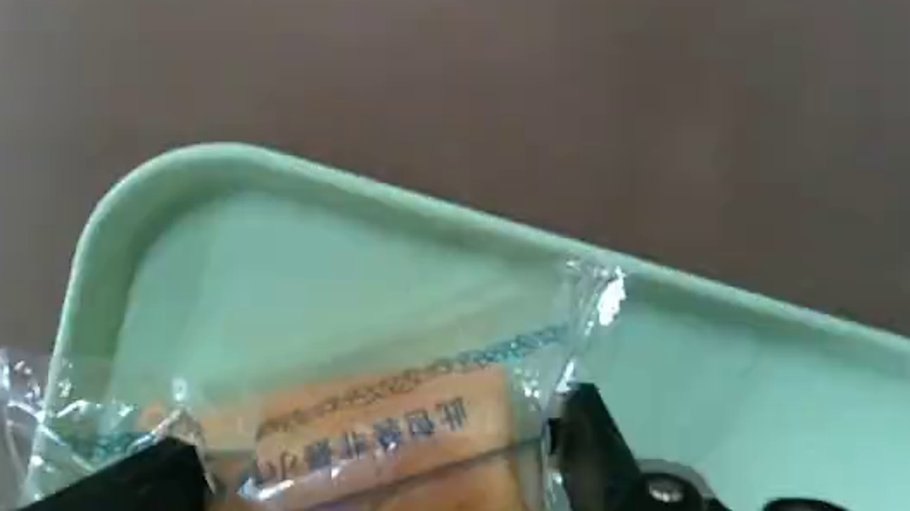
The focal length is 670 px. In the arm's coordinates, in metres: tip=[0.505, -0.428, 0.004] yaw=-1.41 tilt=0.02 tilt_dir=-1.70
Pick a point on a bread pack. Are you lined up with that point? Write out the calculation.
Bread pack: pixel (380, 446)
Spot straight below the gripper: (381, 395)
Error right in the picture ≈ 0.001 m
Error up in the picture ≈ 0.001 m
Picture right, in the arm's axes = (cos(yaw), sin(yaw)) = (cos(-1.41), sin(-1.41)) = (0.160, -0.987)
Picture up, in the arm's axes = (-sin(yaw), cos(yaw)) = (0.987, 0.160)
Move = error right * picture right + error up * picture up = 0.001 * (0.160, -0.987) + 0.001 * (0.987, 0.160) = (0.001, -0.001) m
New position = tip + move = (0.505, -0.428) + (0.001, -0.001) = (0.506, -0.429) m
Length of the move = sqrt(0.001^2 + (-0.001)^2) = 0.001 m
Lined up (within 0.02 m)? 0.001 < 0.02, so yes
